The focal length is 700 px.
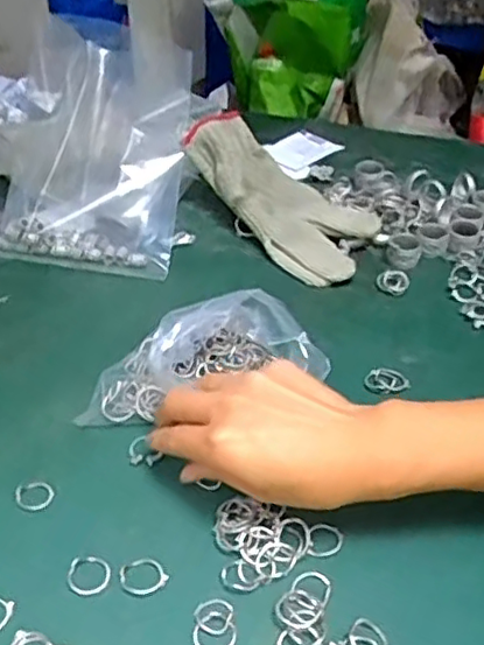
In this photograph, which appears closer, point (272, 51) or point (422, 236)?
point (422, 236)

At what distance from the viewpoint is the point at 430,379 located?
479 millimetres

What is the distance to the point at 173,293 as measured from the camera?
55.0cm

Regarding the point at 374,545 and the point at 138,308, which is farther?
the point at 138,308

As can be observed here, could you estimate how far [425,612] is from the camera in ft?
1.146

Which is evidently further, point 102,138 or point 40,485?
point 102,138

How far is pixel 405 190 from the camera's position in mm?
643

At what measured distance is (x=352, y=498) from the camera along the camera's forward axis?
0.345m

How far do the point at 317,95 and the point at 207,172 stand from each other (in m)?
1.043

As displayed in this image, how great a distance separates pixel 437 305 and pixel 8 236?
0.344 metres

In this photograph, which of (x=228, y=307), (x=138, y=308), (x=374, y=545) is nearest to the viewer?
(x=374, y=545)

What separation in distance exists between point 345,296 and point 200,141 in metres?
0.187

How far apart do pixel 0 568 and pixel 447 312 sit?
0.356m

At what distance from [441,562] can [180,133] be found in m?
0.413

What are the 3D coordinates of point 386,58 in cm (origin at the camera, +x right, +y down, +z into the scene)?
(26.9, -48.5, 134.8)

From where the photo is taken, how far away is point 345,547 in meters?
0.372

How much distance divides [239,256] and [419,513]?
27.9cm

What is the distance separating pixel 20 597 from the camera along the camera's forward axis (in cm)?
35.0

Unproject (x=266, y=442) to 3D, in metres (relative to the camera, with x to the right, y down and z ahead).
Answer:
(0.012, 0.060, 0.344)

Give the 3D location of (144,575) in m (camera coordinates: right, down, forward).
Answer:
(-0.051, 0.132, 0.360)

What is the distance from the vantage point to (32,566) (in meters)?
0.364

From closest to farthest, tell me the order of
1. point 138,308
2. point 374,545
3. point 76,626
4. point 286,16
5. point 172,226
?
point 76,626, point 374,545, point 138,308, point 172,226, point 286,16

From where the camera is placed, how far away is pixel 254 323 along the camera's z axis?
43.8 centimetres
